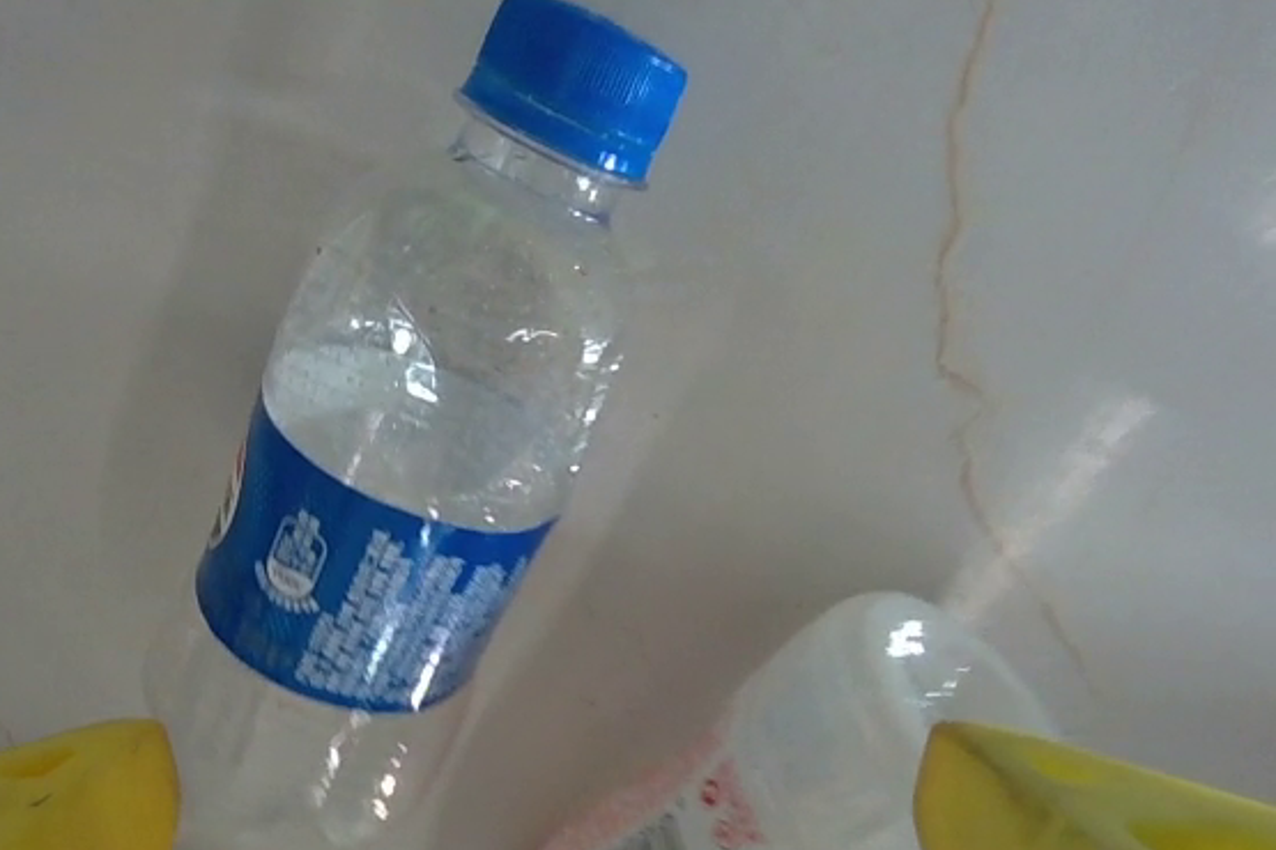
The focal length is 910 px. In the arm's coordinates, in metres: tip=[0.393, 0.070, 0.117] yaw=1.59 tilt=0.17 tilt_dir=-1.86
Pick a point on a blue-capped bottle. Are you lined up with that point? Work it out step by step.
Blue-capped bottle: pixel (444, 357)
Spot straight below the gripper: (627, 421)
Gap right in the image ≈ -0.023 m
Gap up in the image ≈ 0.027 m
Image right, in the arm's axes = (cos(yaw), sin(yaw)) = (cos(1.59), sin(1.59)) = (-0.019, 1.000)
Image up, in the arm's axes = (-sin(yaw), cos(yaw)) = (-1.000, -0.019)
Move = gap right × image right + gap up × image up = -0.023 × (-0.019, 1.000) + 0.027 × (-1.000, -0.019) = (-0.027, -0.024) m
New position = tip + move = (0.393, 0.070) + (-0.027, -0.024) = (0.366, 0.046) m
Length of the move = √((-0.027)² + (-0.024)²) = 0.036 m
Lined up (within 0.02 m)? 0.036 ≥ 0.02, so no
